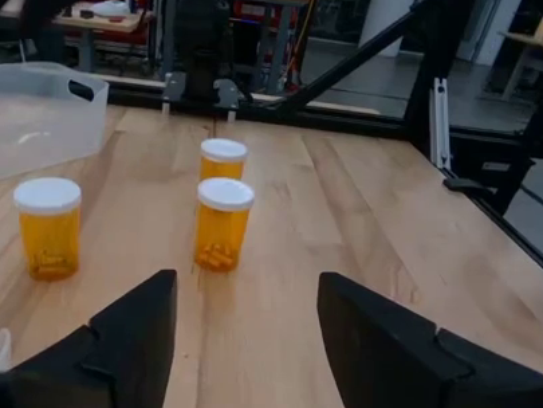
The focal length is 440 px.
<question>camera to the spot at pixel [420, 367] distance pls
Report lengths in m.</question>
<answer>about 0.065 meters</answer>
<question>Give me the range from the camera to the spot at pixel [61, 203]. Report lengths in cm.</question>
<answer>about 27.8 centimeters</answer>
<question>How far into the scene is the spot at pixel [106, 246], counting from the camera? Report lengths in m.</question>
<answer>about 0.352 meters</answer>
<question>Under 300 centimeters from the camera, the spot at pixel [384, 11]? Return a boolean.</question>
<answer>false</answer>
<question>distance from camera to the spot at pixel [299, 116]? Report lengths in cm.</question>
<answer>about 73.2 centimeters</answer>
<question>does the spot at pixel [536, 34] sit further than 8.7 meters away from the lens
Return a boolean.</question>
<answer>false</answer>
